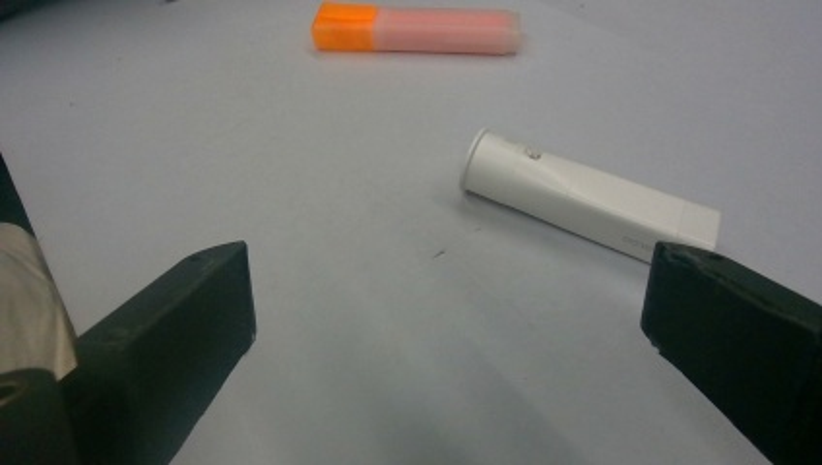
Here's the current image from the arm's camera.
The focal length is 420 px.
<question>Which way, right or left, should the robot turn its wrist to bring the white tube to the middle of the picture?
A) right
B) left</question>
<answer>A)</answer>
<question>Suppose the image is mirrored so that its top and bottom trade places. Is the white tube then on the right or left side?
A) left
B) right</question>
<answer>B)</answer>
